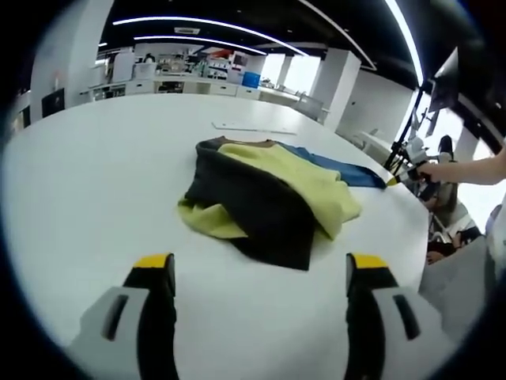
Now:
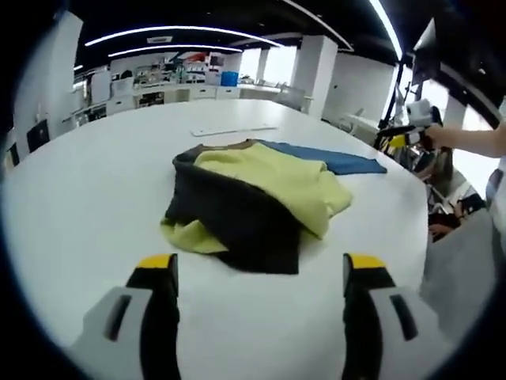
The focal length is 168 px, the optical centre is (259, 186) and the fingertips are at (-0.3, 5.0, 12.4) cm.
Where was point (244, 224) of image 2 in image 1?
[267, 214]
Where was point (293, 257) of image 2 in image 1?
[306, 254]
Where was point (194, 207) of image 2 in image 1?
[216, 192]
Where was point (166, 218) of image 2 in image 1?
[185, 199]
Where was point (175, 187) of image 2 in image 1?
[196, 171]
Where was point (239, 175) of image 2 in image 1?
[264, 168]
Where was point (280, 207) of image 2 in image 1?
[303, 204]
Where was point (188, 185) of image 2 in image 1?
[211, 171]
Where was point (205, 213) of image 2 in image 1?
[228, 199]
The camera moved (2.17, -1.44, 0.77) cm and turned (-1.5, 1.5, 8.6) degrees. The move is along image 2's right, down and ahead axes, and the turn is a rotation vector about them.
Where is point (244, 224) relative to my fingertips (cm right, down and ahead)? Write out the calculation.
Match in image 1: (267, 214)
Lens distortion: small
Corrected for the turn = (267, 214) rotated by (1.5, -1.5, -8.6) degrees = (266, 208)
Shift in x = 266 - 244 = 22 px
Pixels from centre = 266 - 259 = 7 px
Depth = (focal length * move right - pixels from centre * move ahead) / shift = (168 * 2.17 - 7 * 0.77) / 22 = (364.56 - 5.39) / 22 = 359.17 / 22 = 16.3 cm
Right of the camera = (x - centre x) * depth / focal length = (244 - 259) * 16.3 / 168 = -1.5 cm
Down from the camera = (y - centre y) * depth / focal length = (224 - 186) * 16.3 / 168 = 3.7 cm
From the fingertips = (right, down, depth) - fingertips = (-1.5, 3.7, 16.3) - (-0.3, 5.0, 12.4) = (-1.2, -1.3, 3.9) cm
Would closing now pinch that exact spot? no
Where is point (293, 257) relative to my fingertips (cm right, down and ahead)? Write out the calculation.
Match in image 1: (306, 254)
Lens distortion: too large to triangulate
Estimated depth ≈ 17.2 cm
Right of the camera ≈ 3.8 cm
Down from the camera ≈ 7.8 cm
From the fingertips = (right, down, depth) - fingertips = (3.8, 7.8, 17.2) - (-0.3, 5.0, 12.4) = (4.1, 2.8, 4.8) cm
Would closing now pinch that exact spot? no
